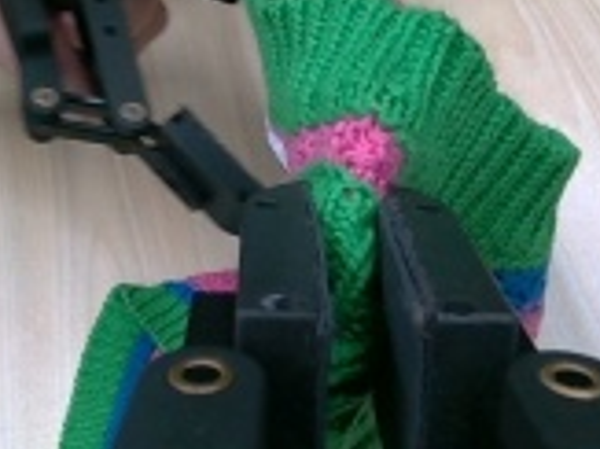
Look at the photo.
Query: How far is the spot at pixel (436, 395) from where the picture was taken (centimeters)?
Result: 7.7cm
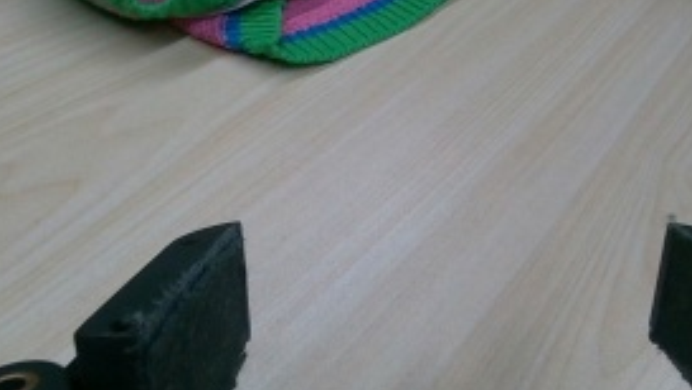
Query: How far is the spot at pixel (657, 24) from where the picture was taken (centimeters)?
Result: 27.3cm
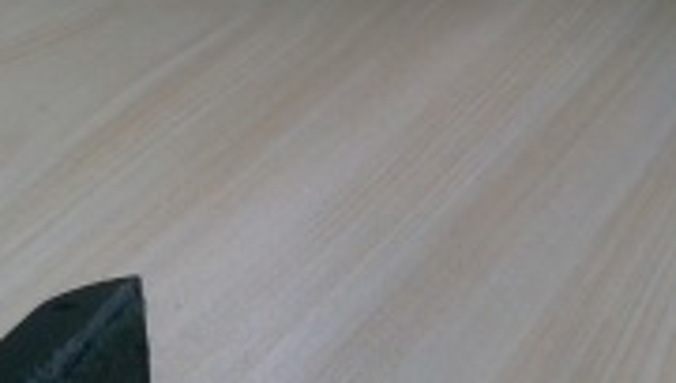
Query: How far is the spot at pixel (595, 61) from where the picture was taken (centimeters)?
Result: 24.5cm
